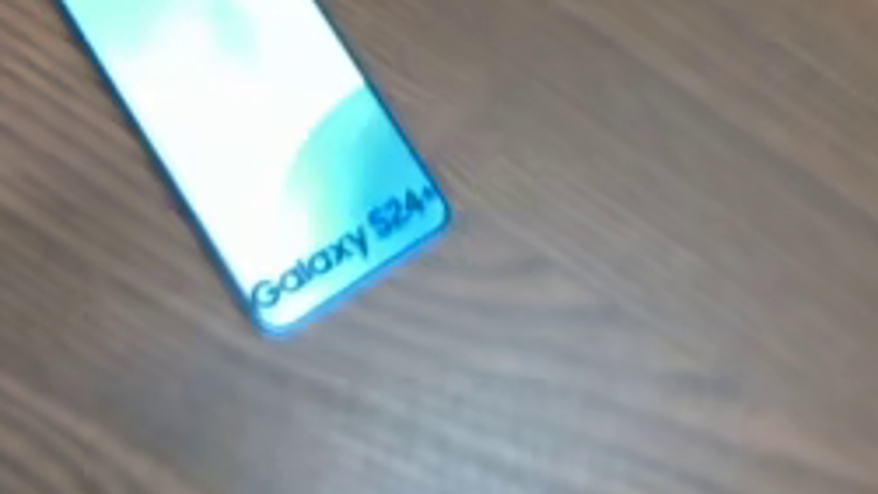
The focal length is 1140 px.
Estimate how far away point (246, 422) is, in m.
0.360
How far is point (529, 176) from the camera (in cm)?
41.5
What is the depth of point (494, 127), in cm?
41.7
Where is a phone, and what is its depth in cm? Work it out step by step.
Position in the image: (302, 180)
Opposite edges: (145, 138), (330, 25)
Size in pixels = sqrt((330 - 145)**2 + (138 - 25)**2) = 217 px
Actual size ~ 7.3 cm
Depth = focal length * actual size / size in pixels = 1140 * 7.3 / 217 = 38.4 cm
